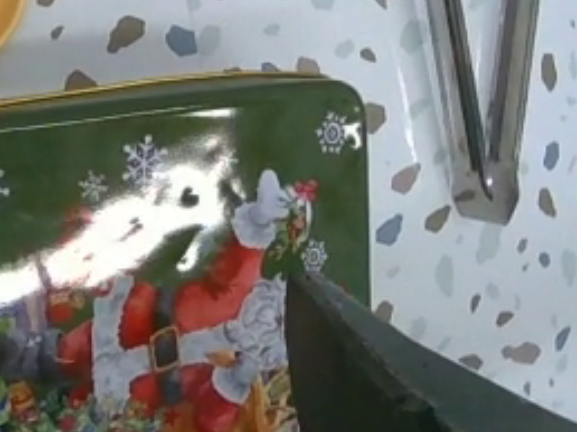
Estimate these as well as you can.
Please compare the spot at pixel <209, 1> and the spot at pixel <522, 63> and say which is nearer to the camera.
the spot at pixel <209, 1>

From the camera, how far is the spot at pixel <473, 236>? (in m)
~0.472 m

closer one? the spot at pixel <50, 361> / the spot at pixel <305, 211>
the spot at pixel <50, 361>

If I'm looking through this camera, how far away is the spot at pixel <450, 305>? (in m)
~0.468 m

